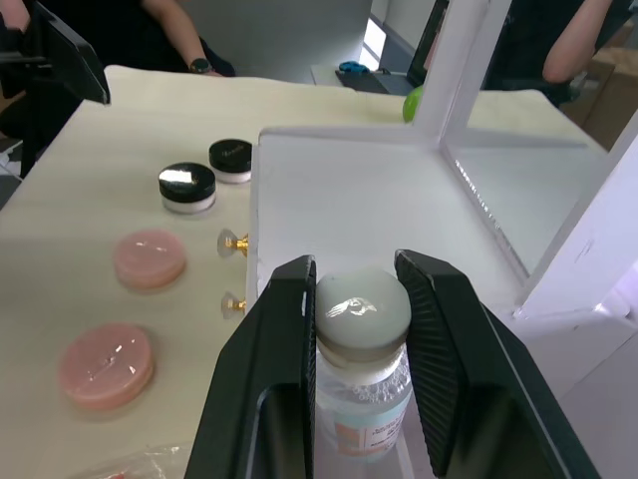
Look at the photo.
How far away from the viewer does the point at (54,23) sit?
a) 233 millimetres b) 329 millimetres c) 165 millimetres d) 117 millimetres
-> a) 233 millimetres
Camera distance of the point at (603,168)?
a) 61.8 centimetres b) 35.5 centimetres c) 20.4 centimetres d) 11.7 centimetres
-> d) 11.7 centimetres
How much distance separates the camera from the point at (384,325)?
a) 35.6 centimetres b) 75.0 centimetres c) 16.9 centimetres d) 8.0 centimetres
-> d) 8.0 centimetres
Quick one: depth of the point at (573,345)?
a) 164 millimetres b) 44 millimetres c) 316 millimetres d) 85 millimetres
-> a) 164 millimetres
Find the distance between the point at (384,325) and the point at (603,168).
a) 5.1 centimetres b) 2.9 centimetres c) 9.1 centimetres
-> c) 9.1 centimetres
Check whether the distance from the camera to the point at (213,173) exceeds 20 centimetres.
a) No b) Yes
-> b) Yes
